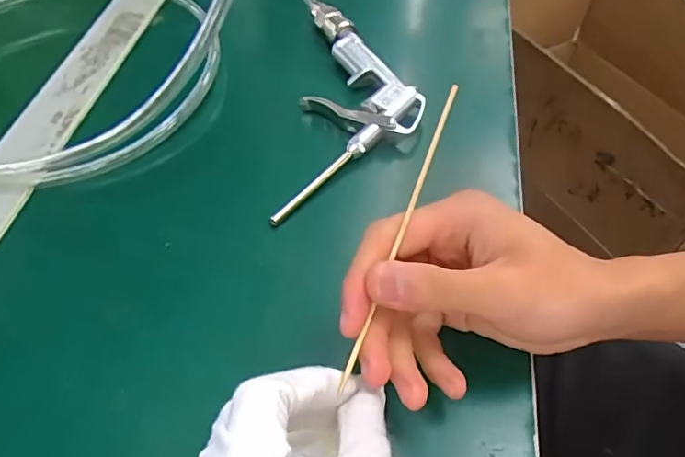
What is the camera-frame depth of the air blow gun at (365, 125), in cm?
37.9
